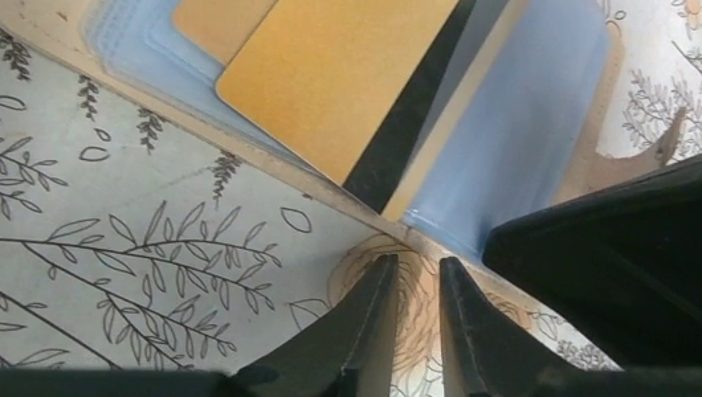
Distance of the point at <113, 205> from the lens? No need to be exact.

13 centimetres

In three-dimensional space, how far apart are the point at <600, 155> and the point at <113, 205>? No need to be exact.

16 centimetres

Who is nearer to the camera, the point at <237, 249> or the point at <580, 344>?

The point at <237, 249>

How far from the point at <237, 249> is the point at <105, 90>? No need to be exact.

4 centimetres

